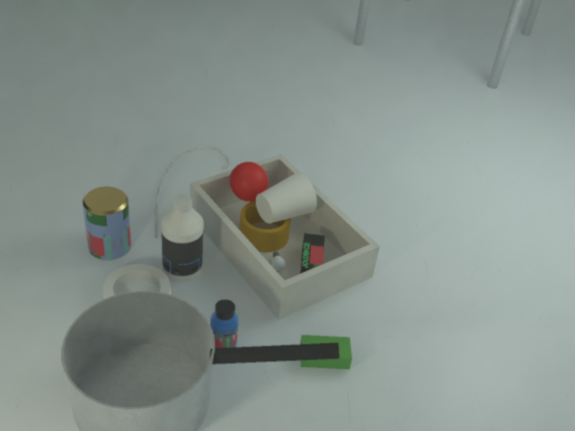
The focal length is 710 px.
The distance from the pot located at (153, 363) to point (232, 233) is 26 centimetres.
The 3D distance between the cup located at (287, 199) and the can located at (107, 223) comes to 30 centimetres.
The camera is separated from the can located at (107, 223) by 116 centimetres.
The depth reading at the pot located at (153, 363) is 106 centimetres.
